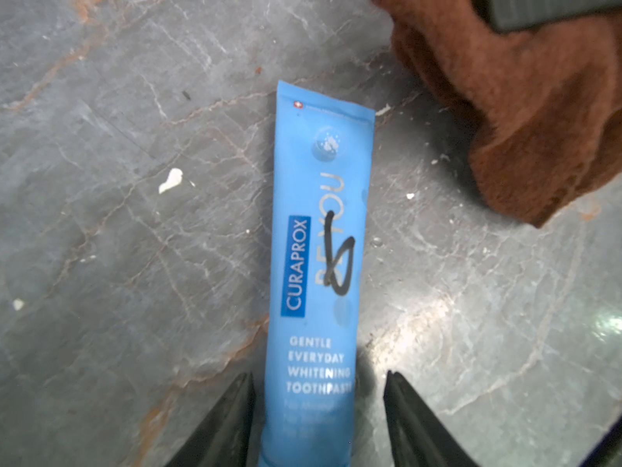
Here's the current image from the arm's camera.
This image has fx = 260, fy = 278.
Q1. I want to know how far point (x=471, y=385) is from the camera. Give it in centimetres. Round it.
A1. About 11 centimetres

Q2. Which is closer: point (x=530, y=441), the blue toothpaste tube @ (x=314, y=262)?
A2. The blue toothpaste tube @ (x=314, y=262)

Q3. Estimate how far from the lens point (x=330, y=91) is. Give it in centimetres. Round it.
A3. About 13 centimetres

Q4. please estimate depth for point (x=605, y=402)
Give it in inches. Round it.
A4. About 5 inches

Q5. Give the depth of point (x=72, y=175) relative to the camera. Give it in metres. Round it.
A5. About 0.10 metres

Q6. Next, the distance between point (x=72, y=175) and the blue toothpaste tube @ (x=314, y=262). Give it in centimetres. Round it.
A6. About 10 centimetres

